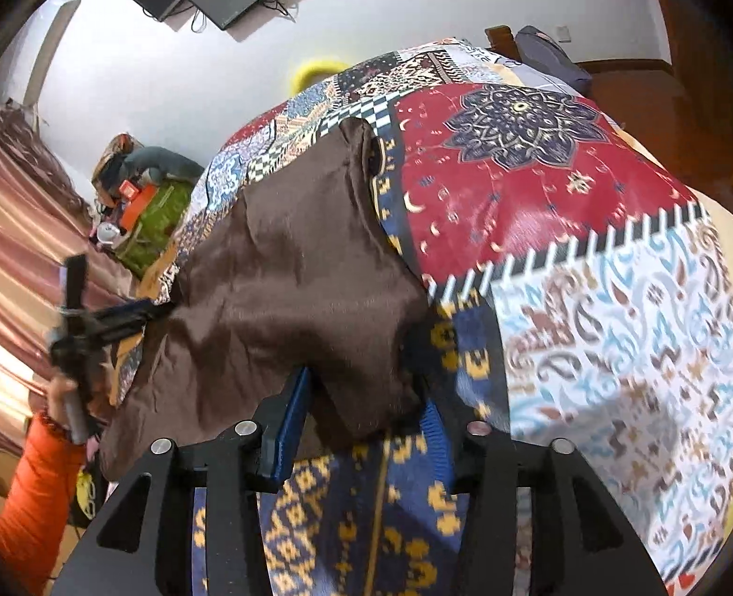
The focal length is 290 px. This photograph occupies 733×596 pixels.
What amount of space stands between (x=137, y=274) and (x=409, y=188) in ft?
6.665

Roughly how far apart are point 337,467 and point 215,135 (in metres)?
1.700

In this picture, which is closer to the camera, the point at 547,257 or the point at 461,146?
the point at 547,257

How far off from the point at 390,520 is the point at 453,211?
143 mm

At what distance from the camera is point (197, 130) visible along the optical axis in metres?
1.203

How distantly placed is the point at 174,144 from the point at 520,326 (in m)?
1.859

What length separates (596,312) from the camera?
0.090 meters

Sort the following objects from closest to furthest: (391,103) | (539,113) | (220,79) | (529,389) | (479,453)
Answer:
(479,453), (529,389), (539,113), (391,103), (220,79)

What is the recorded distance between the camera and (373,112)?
0.243 metres

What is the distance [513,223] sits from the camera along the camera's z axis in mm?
116

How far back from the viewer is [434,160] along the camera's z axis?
15.8cm

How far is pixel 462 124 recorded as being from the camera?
0.168 m

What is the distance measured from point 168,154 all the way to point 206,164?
257 mm

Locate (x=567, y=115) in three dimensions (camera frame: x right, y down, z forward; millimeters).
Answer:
(121, -109, 116)

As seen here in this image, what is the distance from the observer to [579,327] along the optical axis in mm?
95

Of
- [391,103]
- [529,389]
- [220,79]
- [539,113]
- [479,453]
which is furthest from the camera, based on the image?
[220,79]

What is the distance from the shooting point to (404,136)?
0.204 m

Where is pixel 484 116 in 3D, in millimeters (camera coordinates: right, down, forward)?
(80, -122, 156)

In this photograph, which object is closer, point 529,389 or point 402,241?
point 529,389

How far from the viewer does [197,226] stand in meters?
0.579

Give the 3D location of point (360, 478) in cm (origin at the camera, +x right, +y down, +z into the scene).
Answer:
(-0.2, 7.6, 10.5)

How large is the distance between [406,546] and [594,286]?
0.128 m

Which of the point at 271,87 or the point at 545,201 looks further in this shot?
the point at 271,87
